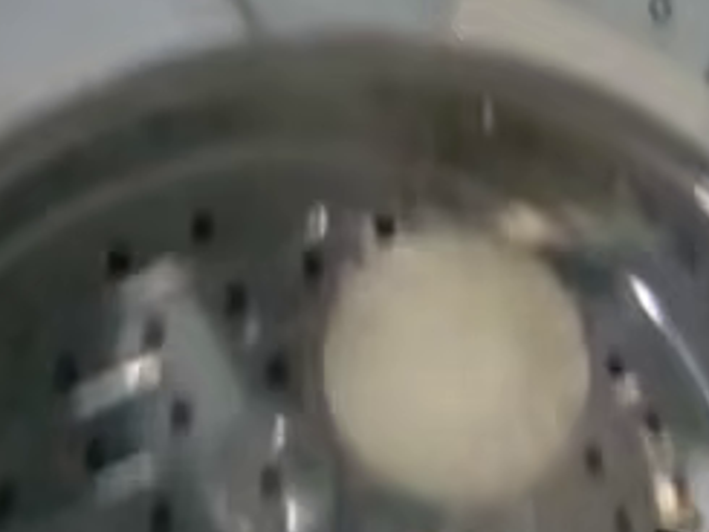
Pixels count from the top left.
**What is the depth value of the point at <357, 50>? Use a full sentence.**
By my estimate, the point at <357, 50> is 22.8 cm from the camera.

**From the camera, how far is the point at <368, 302>? Use a full sentence.**
The point at <368, 302> has a depth from the camera of 27.7 cm.

**What is the distance between the camera and the point at <603, 50>? Use a full sentence.**
From the viewpoint of this photo, the point at <603, 50> is 27.0 cm away.

**Camera-to-point at <160, 452> range? Use a full sentence.**
The distance from the camera to the point at <160, 452> is 27.2 cm.

**From the point at <357, 50>, how far is the point at <603, 50>? Use a full sentence.**
The actual distance between the point at <357, 50> and the point at <603, 50> is close to 8.1 cm.

